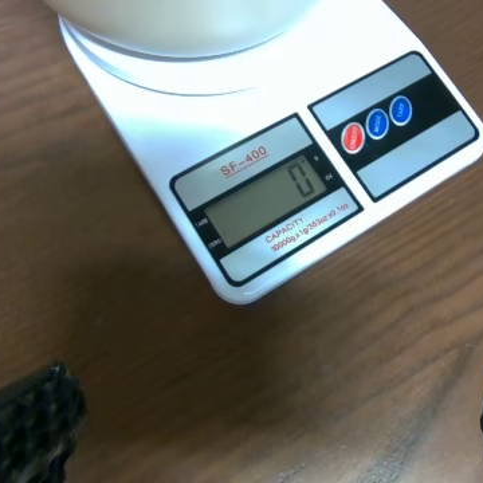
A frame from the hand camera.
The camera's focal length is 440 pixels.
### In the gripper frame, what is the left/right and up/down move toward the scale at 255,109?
0.014 metres left; 0.039 metres up.

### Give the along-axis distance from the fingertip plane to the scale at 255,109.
Approximately 0.136 metres.

